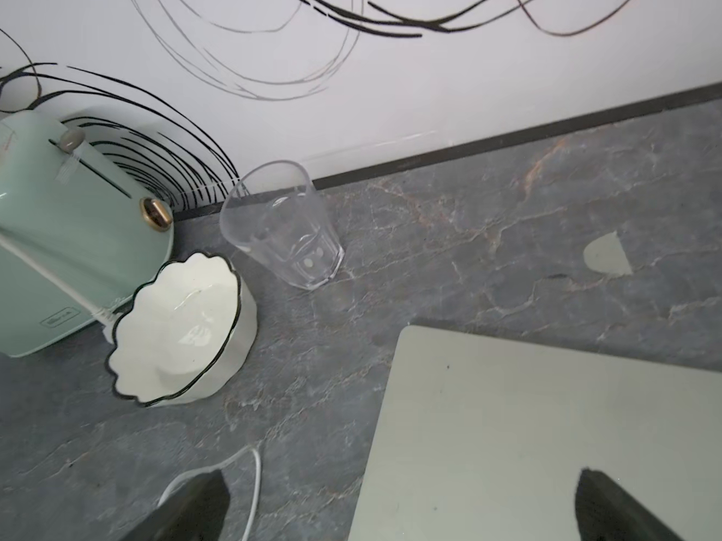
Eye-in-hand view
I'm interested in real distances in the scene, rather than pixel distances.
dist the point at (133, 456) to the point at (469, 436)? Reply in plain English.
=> Roughly 12.1 inches in a straight line.
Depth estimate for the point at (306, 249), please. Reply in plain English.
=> It's about 13.0 inches away.
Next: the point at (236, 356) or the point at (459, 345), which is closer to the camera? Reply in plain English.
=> The point at (459, 345).
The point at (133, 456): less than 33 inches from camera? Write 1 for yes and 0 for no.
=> 1
